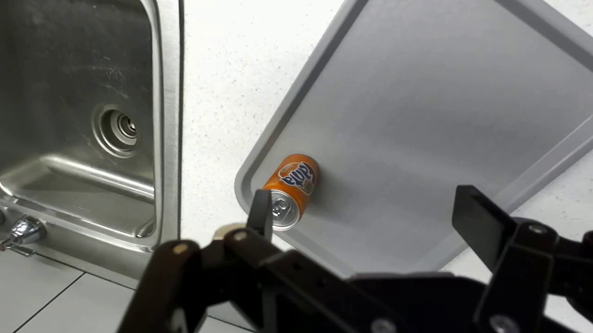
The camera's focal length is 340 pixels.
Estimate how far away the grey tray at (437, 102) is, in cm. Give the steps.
Physical size ≈ 31.0 cm
Edges: (310, 56), (532, 194)
Size in pixels = √((532 − 310)² + (194 − 56)²) = 261 px
Distance = focal length × physical size / size in pixels = 340 × 31.0 / 261 = 40.4 cm
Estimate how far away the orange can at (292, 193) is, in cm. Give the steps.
Physical size ≈ 5.4 cm
Edges: (267, 181), (308, 201)
Size in pixels = √((308 − 267)² + (201 − 181)²) = 46 px
Distance = focal length × physical size / size in pixels = 340 × 5.4 / 46 = 39.9 cm
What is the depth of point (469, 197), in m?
0.146
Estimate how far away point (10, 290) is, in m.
0.627
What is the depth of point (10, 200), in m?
0.638
